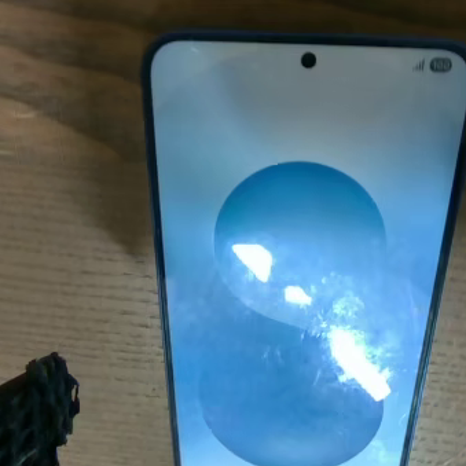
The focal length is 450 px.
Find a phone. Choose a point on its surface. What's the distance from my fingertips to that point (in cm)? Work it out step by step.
Where the fingertips would meet: pixel (276, 394), depth ≈ 9.5 cm
Phone: pixel (309, 127), depth ≈ 10.2 cm
Ahead = object depth − fingertip depth = 10.2 − 9.5 = 0.7 cm
Right of the fingertips ≈ 0.8 cm
Down from the fingertips ≈ -5.9 cm
Distance = √(ahead² + right² + down²) = √(0.7² + 0.8² + (-5.9)²) = 6.0 cm
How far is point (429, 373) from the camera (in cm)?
13.7
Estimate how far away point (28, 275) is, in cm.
13.1
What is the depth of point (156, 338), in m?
0.14
